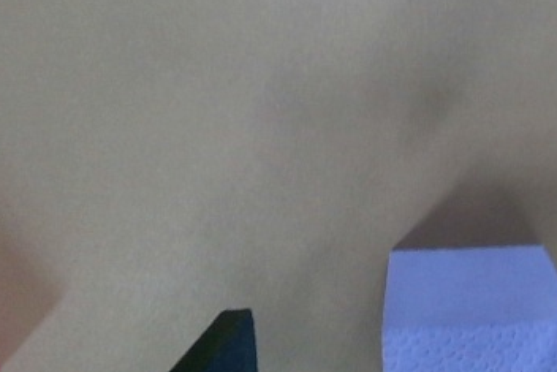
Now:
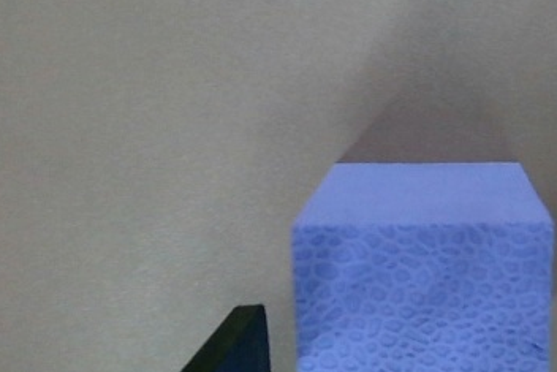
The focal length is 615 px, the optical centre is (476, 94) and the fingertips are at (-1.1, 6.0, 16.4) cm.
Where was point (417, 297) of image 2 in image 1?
out of view
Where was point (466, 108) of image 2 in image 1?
[498, 203]
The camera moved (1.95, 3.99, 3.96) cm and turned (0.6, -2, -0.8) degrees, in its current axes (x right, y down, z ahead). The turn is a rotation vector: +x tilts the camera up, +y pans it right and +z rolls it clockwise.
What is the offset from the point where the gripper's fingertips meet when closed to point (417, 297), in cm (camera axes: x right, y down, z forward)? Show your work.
In image 1: out of view, so can't triangulate
Depth by eye ≈ 14.0 cm
Right of the camera = (x - centre x) * depth / focal length = (417 - 476) * 14.0 / 615 = -1.3 cm
Down from the camera = (y - centre y) * depth / focal length = (297 - 94) * 14.0 / 615 = 4.6 cm
Offset = (right, down, depth) - fingertips = (-1.3, 4.6, 14.0) - (-1.1, 6.0, 16.4) = (-0.2, -1.4, -2.4) cm
Between the fingers? maybe
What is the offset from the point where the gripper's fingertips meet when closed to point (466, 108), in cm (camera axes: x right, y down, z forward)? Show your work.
In image 1: (498, 203)
Lens distortion: small
With the camera's turn undone = (498, 203) rotated by (-0.6, 2, 0.8) degrees = (518, 210)
Disparity in y = 210 - 108 = 102 px
Pixels from centre = 210 - 94 = 116 px
Depth = (focal length * move down - pixels from centre * move ahead) / disparity = (615 * 3.99 - 116 * 3.96) / 102 = (2453.85 - 459.36) / 102 = 1994.49 / 102 = 19.6 cm
Right of the camera = (x - centre x) * depth / focal length = (466 - 476) * 19.6 / 615 = -0.3 cm
Down from the camera = (y - centre y) * depth / focal length = (108 - 94) * 19.6 / 615 = 0.4 cm
Offset = (right, down, depth) - fingertips = (-0.3, 0.4, 19.6) - (-1.1, 6.0, 16.4) = (0.8, -5.6, 3.2) cm
Between the fingers? no
